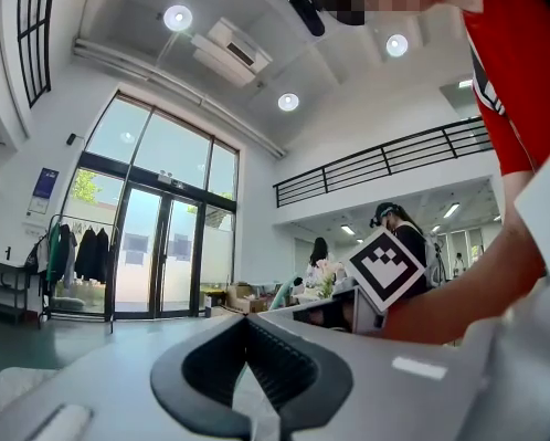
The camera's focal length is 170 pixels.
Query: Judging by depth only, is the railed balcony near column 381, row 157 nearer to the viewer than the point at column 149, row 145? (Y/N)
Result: N
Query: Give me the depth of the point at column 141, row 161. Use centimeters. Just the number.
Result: 252.8
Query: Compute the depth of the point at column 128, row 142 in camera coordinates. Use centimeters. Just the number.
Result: 232.9
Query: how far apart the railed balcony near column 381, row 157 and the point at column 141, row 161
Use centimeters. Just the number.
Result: 506.5
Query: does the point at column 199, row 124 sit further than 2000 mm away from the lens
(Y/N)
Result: Y
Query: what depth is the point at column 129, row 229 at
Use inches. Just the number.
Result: 85.8
